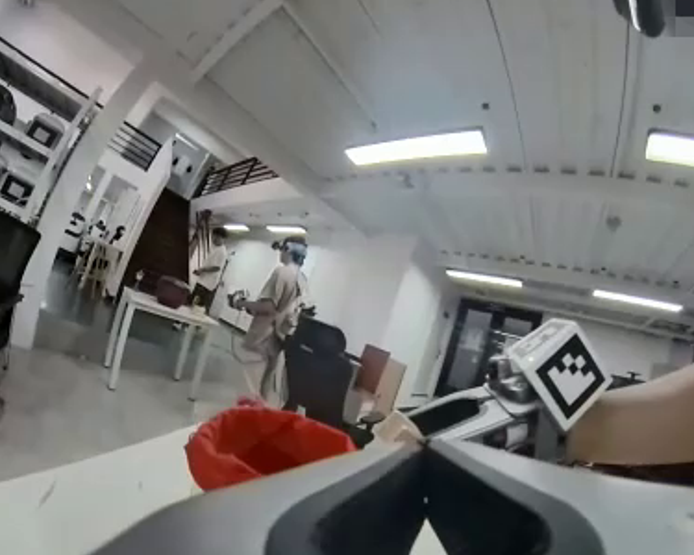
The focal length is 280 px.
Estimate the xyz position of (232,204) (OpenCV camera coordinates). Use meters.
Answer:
(-2.269, -1.430, 5.498)

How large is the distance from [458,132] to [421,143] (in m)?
0.30

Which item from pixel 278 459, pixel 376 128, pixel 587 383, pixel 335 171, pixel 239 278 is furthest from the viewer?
pixel 239 278

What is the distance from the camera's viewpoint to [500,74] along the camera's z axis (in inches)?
56.66

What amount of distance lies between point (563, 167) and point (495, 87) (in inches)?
36.26

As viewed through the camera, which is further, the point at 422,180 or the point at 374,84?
the point at 422,180

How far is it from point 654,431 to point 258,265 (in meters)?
5.55

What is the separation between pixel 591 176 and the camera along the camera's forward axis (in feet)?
5.54

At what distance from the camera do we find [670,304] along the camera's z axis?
1.92m

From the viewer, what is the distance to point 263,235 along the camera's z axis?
5551 mm

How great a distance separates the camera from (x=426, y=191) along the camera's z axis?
2.74 metres

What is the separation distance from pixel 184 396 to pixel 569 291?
5205mm

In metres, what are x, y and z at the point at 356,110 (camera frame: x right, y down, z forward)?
(0.028, -1.504, 2.367)

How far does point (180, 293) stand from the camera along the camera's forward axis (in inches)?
94.51

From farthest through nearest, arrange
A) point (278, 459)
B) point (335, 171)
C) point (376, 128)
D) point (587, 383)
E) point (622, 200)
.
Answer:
point (335, 171) > point (376, 128) > point (622, 200) > point (278, 459) > point (587, 383)

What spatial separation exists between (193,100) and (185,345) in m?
2.49

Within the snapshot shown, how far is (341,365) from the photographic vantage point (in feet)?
4.64

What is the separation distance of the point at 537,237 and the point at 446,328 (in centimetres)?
254.1

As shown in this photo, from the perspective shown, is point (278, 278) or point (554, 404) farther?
point (278, 278)

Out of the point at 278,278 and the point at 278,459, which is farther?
the point at 278,278

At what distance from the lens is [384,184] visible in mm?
3141

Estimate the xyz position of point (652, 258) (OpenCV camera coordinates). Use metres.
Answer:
(3.431, -0.327, 2.019)

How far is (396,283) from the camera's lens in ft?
13.23
